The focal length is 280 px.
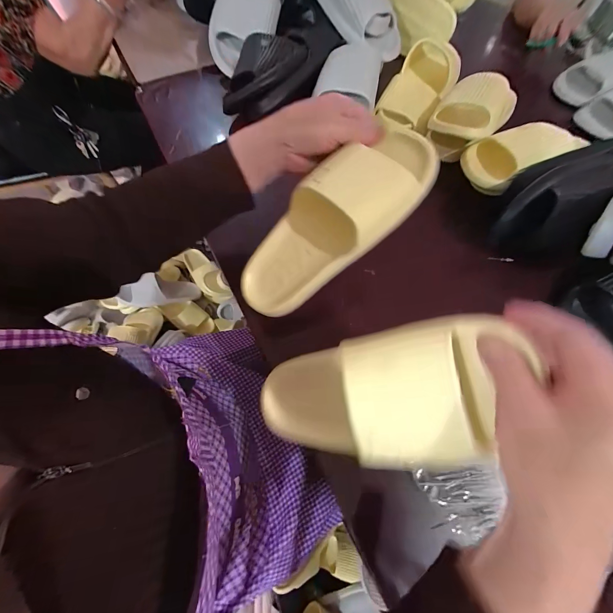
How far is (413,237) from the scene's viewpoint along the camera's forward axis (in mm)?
539

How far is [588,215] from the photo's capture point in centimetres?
36.2

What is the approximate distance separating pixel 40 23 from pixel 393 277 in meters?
0.887

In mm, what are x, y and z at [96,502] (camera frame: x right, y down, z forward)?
(-135, 126, 179)

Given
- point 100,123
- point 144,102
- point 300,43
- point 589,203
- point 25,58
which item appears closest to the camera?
point 589,203

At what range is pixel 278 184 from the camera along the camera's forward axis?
36.2 cm

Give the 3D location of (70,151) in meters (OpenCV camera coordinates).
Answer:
(-0.706, -0.464, 0.832)

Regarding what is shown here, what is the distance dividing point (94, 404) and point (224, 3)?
792mm

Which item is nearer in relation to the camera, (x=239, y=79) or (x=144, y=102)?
(x=239, y=79)

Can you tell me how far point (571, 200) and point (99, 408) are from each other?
0.565m

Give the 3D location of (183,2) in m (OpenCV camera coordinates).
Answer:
(-0.275, -0.681, 0.621)

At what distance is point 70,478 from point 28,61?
3.289ft

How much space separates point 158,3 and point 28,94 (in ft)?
1.336

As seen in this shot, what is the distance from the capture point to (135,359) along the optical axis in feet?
1.002

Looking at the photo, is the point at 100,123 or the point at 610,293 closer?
the point at 610,293

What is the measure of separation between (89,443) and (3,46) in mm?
990

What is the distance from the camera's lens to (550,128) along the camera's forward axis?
1.435 ft

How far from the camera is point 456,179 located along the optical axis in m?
0.480

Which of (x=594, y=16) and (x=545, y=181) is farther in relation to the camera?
(x=594, y=16)

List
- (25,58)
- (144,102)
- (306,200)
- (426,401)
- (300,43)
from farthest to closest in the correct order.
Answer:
(25,58) > (144,102) > (300,43) > (306,200) > (426,401)

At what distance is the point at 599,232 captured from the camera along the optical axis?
34.5cm

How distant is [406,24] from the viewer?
2.000ft

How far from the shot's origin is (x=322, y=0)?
1.758ft
